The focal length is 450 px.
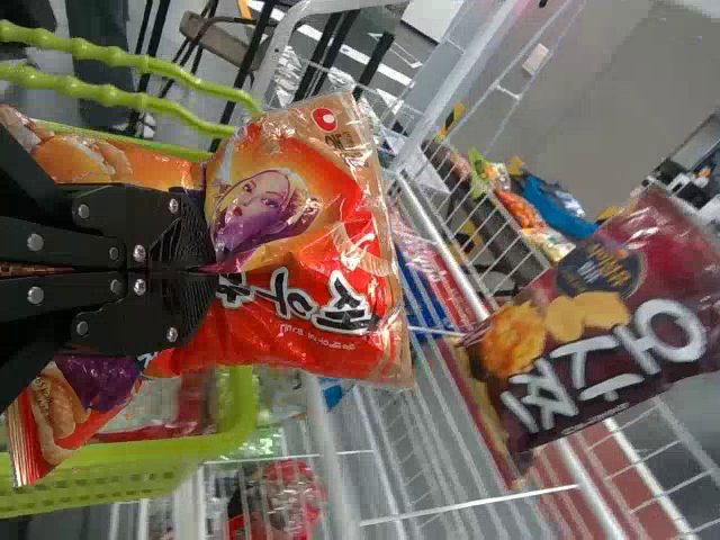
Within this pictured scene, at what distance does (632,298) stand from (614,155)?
80.48 inches

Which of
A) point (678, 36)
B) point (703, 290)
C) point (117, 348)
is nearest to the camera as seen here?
point (117, 348)

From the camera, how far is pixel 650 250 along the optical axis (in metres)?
0.354

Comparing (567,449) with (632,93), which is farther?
(632,93)

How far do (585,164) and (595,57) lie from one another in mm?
489

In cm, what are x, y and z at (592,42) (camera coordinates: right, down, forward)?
(90.5, -90.0, 174.9)

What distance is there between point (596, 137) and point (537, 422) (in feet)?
6.436

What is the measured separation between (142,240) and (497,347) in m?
0.329

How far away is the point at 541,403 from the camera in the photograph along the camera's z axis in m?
0.361

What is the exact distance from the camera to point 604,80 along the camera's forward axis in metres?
1.763

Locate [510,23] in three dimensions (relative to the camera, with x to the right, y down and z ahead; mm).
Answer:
(718, -1214, 2177)

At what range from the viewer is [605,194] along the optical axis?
2.221 meters

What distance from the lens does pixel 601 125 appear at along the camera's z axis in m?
1.919

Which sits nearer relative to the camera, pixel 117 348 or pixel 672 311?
pixel 117 348

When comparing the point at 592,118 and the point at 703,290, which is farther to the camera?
the point at 592,118

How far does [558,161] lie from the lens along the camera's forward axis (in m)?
2.006

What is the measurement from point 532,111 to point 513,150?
6.99 inches

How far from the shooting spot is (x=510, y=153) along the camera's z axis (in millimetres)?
2016

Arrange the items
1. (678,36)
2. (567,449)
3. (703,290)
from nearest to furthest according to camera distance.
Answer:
(703,290) → (567,449) → (678,36)

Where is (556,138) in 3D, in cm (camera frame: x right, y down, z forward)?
(83.0, -56.0, 191.5)

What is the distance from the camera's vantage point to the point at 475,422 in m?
0.397

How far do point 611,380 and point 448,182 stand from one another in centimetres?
125.8

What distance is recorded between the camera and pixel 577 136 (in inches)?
76.15
